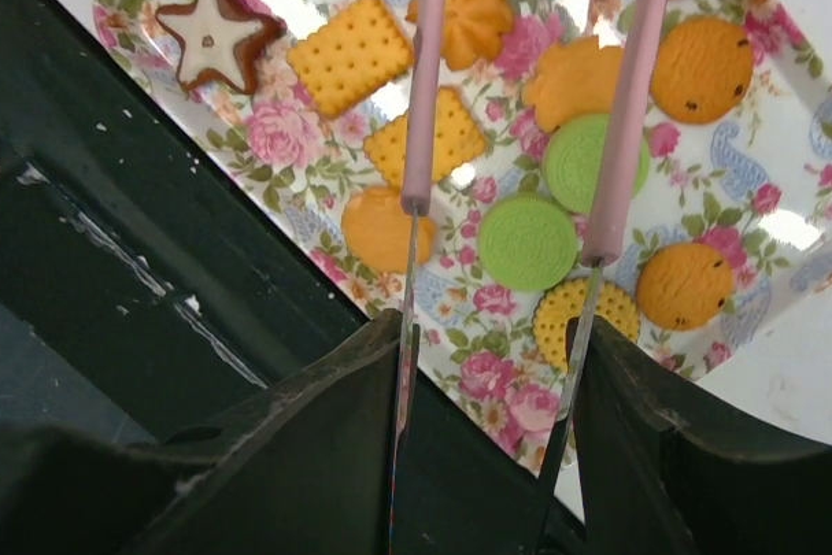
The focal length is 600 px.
**Question:** Which side of the round cookie at (701, 77), right or left, should a spoon go if it must sit between the round cookie at (701, 77) and the green round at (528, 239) in the picture?
**Answer:** left

**Question:** Taking error as where the robot ended minus where it should be, in image x increasing rightward: if it should be at the green round but ended at the round cookie at (701, 77), is the error positive or negative?
**Answer:** positive

**Question:** If the floral tray at (773, 184) were shoved to the left across the picture, would it head toward the edge or the middle?
**Answer:** the middle

